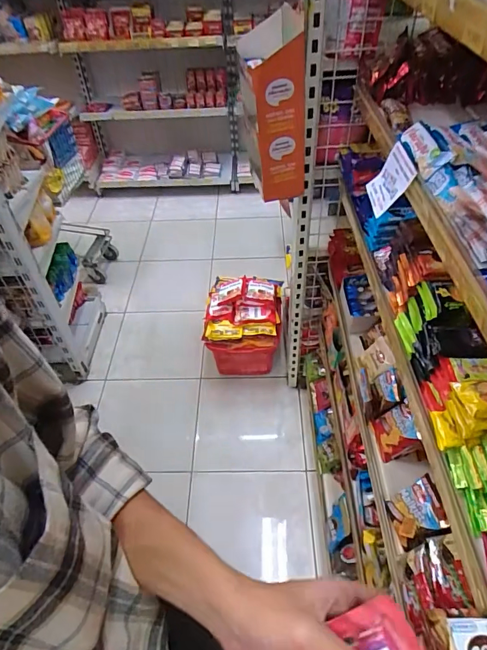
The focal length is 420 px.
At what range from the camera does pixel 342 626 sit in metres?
0.285

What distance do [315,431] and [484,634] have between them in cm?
94.7

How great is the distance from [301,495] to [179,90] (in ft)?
7.234

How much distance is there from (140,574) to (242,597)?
0.091 metres

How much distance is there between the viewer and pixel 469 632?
408mm

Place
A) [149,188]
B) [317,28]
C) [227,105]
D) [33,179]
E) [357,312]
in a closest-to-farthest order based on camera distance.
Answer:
1. [317,28]
2. [357,312]
3. [33,179]
4. [227,105]
5. [149,188]

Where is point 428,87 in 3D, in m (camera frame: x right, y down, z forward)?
(0.358, -0.461, 0.809)

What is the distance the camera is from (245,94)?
862 millimetres

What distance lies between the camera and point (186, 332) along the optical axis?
1.903m

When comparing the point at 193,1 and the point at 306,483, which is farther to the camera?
the point at 193,1

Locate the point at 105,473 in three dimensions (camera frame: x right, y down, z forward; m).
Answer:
(-0.122, 0.131, 0.368)

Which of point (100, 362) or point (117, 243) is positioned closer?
point (100, 362)

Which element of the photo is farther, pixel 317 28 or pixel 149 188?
pixel 149 188

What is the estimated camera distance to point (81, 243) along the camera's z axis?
2183 mm

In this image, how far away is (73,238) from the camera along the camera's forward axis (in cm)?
219.0

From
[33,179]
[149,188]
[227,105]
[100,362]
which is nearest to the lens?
[33,179]

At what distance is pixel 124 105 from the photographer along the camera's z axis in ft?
7.431

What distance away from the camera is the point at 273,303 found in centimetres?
150.6

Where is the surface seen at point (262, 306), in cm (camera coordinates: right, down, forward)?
(6.8, -6.8, 150.9)

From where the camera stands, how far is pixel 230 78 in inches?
90.28

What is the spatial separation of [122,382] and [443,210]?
1448mm

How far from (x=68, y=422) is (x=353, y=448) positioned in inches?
32.42

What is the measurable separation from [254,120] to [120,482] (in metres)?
0.875
